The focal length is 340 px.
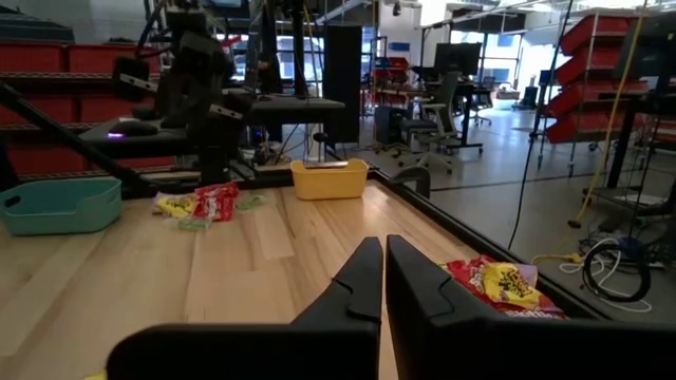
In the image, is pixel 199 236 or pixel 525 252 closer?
pixel 199 236

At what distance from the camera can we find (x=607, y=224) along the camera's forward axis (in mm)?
2610

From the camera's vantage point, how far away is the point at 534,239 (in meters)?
2.394

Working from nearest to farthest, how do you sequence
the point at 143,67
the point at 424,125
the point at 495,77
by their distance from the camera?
1. the point at 143,67
2. the point at 424,125
3. the point at 495,77

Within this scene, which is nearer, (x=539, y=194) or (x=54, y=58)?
(x=54, y=58)

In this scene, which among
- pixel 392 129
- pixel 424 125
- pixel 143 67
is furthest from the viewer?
pixel 392 129

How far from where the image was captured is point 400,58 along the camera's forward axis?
193.02 inches

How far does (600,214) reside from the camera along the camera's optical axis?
2.796 m

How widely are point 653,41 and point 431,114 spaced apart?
194.7 centimetres

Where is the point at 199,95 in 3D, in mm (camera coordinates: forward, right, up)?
(490, -203, 138)

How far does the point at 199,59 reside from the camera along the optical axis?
493 millimetres

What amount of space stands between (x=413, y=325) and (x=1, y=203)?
0.686m

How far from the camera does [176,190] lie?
0.699m

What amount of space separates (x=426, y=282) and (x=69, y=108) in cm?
278.2

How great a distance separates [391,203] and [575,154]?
4727mm

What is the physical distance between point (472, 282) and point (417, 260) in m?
0.348

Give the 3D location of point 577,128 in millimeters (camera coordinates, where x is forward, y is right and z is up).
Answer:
(3511, 2425, 658)

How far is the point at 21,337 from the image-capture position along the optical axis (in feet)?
1.047

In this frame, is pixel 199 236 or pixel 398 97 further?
pixel 398 97

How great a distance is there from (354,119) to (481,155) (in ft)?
6.291

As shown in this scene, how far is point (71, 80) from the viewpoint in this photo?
2118 millimetres

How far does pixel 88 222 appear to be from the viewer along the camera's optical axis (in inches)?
20.49

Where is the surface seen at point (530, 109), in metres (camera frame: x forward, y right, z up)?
(4.821, 2.668, 1.168)
